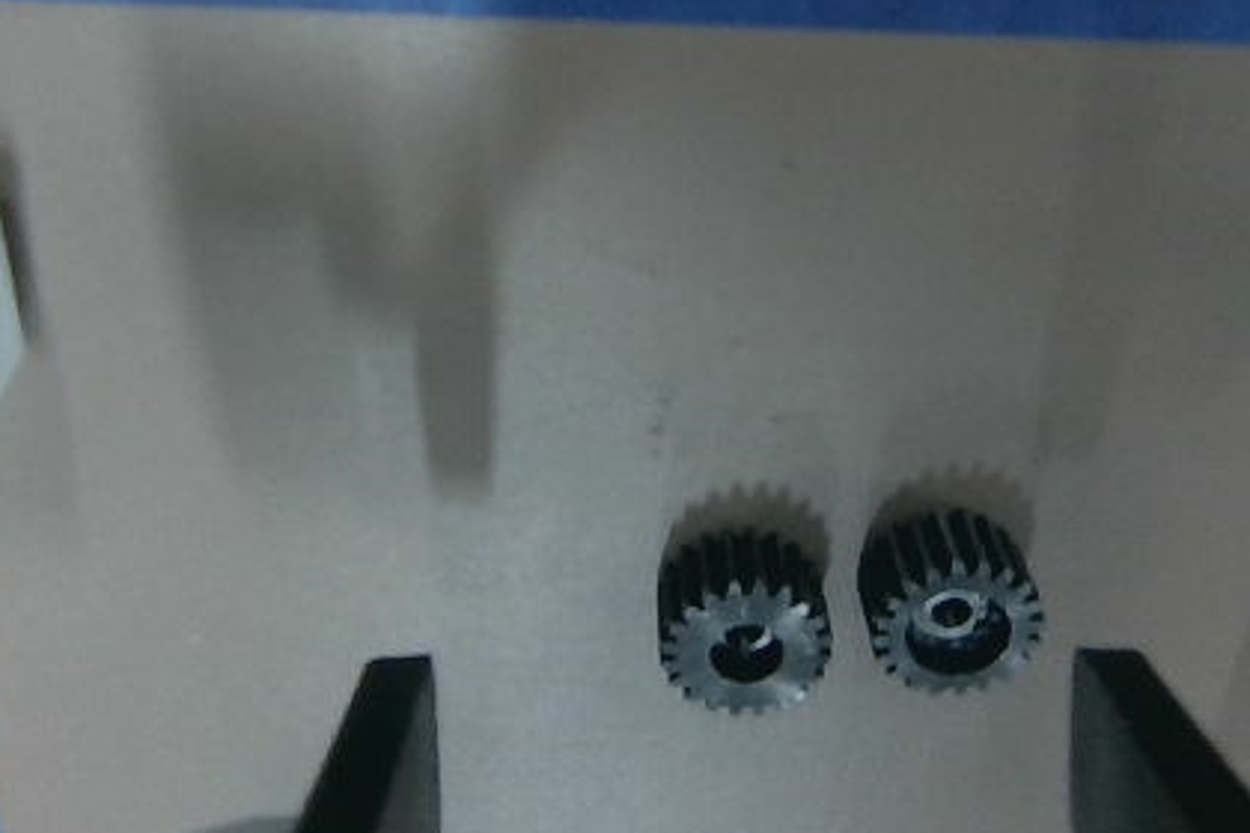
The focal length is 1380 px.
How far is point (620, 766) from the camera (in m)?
0.193
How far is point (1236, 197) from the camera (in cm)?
15.8
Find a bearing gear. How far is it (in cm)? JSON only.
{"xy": [742, 605], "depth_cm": 17.0}
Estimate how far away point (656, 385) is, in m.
0.167
